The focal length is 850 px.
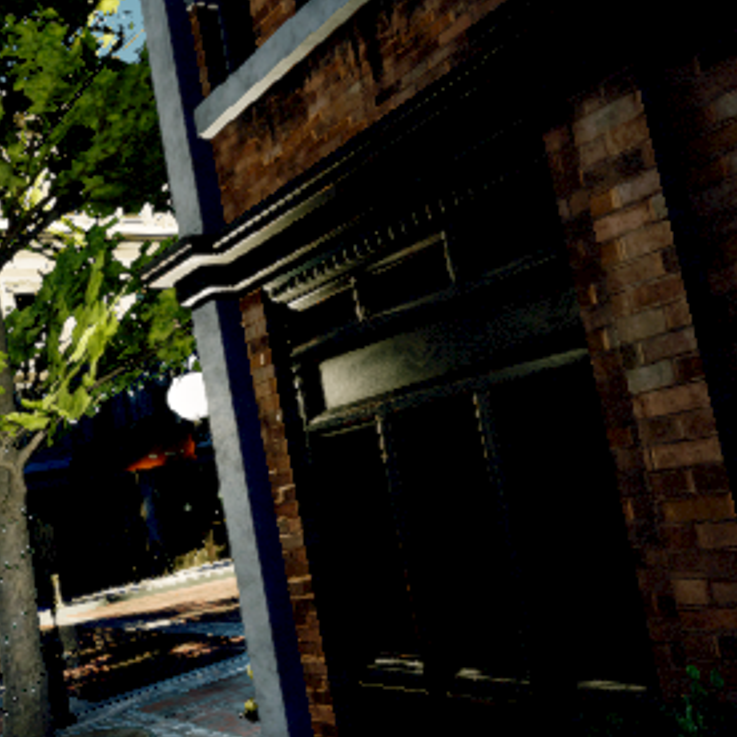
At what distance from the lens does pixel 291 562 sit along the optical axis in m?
4.93

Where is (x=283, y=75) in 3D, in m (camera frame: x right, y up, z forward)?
(-0.44, 1.56, 4.60)

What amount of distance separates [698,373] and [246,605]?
3.30m

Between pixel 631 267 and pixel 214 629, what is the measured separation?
1253 cm

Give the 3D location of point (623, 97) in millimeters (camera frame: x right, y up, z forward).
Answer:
(850, 896, 2746)

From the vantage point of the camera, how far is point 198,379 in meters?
5.58

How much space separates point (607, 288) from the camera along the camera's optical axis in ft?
9.37

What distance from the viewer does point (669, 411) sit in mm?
2701

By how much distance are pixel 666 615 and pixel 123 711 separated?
7.34 metres

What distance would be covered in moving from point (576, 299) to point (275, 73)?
2.19 metres

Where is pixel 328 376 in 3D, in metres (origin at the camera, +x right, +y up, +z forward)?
(-0.21, -0.05, 4.85)

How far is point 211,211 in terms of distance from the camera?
17.0 ft

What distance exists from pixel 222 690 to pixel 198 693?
0.99 ft

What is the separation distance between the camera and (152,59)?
545 cm

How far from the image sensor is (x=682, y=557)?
2.70 metres

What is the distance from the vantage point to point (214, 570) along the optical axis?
921 inches

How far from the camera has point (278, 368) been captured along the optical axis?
4931 millimetres

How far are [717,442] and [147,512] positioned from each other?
24350mm
